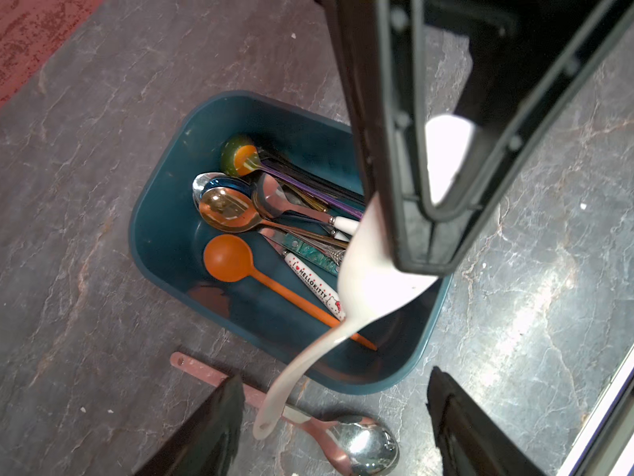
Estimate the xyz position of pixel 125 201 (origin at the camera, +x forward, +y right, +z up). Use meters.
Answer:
(0.315, -0.211, 0.039)

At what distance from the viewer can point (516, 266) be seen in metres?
0.222

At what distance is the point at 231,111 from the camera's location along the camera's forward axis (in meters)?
0.248

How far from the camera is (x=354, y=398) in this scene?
224mm

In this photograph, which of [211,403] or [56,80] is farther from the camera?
[56,80]

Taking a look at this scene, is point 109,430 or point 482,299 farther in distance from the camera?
point 109,430

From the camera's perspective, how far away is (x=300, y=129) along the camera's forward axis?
0.770ft

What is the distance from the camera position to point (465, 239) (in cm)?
5.9

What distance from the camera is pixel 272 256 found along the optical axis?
262 mm

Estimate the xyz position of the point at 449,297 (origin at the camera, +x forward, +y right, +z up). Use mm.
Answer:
(227, 117, -49)

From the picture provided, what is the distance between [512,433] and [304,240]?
221mm

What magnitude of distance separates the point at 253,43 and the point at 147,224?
0.790ft

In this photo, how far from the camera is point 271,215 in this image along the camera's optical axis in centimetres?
25.2

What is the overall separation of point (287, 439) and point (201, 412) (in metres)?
0.188

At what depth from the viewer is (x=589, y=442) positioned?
7.36 inches

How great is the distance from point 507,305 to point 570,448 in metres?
0.103
